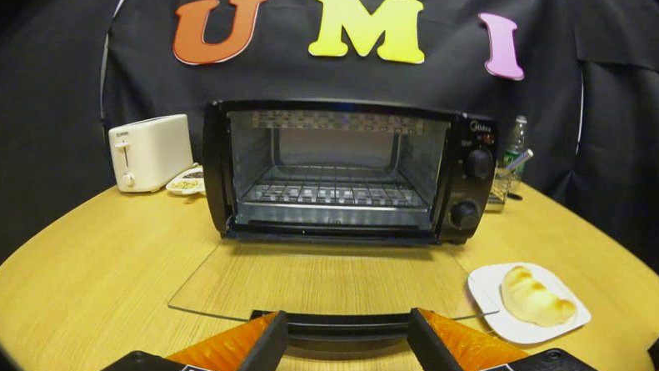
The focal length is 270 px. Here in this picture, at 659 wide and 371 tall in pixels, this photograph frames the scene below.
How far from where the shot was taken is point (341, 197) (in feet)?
1.155

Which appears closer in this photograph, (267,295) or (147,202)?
(267,295)

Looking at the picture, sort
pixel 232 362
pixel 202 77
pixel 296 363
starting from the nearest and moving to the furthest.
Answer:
pixel 232 362 < pixel 296 363 < pixel 202 77

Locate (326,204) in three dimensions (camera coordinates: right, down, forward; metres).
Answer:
(-0.004, 0.027, 0.329)

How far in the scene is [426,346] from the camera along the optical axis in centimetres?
9.8

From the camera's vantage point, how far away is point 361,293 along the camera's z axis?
228mm

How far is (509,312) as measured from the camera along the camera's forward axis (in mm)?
177

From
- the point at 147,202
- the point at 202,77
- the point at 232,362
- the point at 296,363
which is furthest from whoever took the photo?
the point at 202,77

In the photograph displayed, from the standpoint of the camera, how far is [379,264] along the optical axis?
27.2 cm

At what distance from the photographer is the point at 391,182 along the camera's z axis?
15.85 inches

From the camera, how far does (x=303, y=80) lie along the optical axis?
644 millimetres

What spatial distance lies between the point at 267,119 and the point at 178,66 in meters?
0.608

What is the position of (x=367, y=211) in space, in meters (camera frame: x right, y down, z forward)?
(0.047, 0.036, 0.321)

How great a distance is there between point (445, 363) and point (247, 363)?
0.079 meters

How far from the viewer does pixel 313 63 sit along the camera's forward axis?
2.069 feet

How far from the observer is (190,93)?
641mm

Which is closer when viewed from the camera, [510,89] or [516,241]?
[516,241]

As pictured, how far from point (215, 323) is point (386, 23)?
2.617ft

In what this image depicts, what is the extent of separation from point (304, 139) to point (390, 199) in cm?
20.1

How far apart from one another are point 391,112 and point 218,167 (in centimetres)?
18.8

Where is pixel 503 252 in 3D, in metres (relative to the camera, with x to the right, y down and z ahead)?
(0.227, 0.096, 0.283)

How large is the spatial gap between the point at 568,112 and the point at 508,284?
33.96 inches

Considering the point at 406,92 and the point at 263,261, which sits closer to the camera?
the point at 263,261
